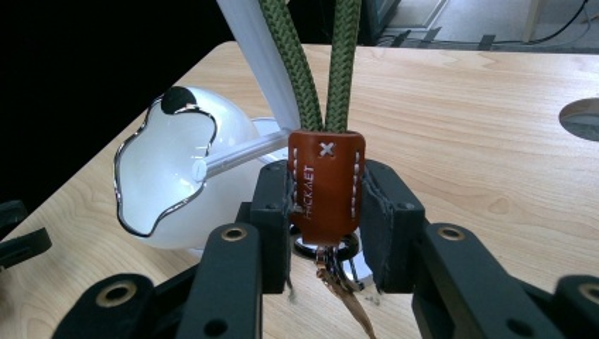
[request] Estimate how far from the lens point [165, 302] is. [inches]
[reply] 2.5 inches
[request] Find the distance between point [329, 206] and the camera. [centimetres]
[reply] 9.0 centimetres
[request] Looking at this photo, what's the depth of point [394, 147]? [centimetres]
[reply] 28.8 centimetres
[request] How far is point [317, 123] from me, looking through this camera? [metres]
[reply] 0.091 metres
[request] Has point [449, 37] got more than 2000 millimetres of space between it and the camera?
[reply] nope
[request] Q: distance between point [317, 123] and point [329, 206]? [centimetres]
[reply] 2.5 centimetres
